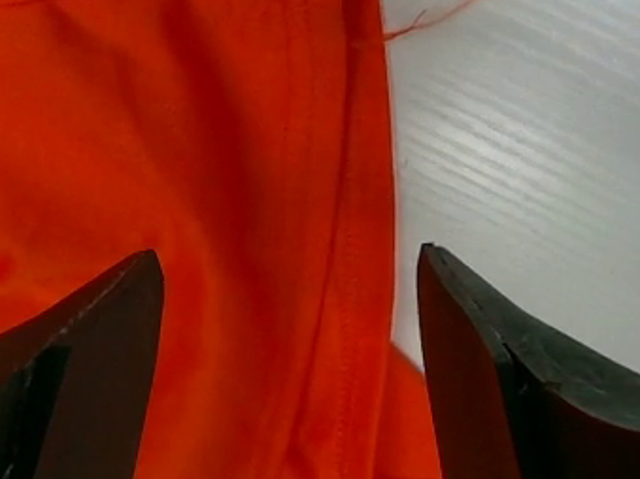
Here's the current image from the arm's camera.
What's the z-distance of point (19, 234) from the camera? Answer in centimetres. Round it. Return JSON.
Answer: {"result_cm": 22}
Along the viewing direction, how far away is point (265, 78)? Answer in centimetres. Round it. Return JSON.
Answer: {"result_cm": 20}
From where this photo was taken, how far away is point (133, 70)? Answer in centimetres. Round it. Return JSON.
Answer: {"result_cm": 19}
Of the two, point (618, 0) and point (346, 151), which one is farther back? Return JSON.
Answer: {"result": "point (346, 151)"}
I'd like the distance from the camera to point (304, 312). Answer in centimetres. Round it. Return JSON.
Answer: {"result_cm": 23}
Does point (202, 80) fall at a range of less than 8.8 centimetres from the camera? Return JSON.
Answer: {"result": false}
